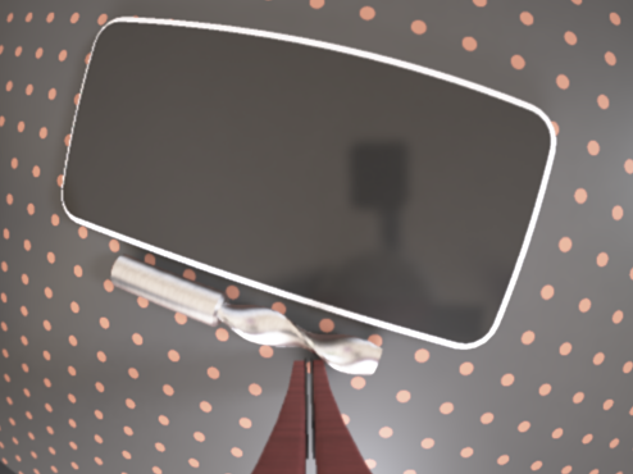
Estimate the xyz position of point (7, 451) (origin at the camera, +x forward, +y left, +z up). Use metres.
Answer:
(0.162, 0.184, -0.128)

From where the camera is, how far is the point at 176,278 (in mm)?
116

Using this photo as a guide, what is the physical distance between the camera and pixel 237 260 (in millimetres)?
111

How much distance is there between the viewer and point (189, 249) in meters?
0.113

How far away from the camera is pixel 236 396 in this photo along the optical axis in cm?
12.7

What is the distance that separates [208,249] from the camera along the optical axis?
112 mm

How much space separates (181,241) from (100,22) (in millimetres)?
88

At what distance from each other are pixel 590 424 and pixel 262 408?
0.120 meters

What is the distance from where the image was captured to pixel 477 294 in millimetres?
102

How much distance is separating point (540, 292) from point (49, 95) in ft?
0.608

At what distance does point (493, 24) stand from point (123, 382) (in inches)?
6.99

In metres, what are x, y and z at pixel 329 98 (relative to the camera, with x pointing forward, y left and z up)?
(0.101, -0.004, 0.037)

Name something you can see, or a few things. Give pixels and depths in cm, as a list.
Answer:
- phone (310, 172): 10.4 cm

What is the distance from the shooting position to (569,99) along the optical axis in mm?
97

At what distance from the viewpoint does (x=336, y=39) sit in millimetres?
106

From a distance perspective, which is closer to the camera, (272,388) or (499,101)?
(499,101)
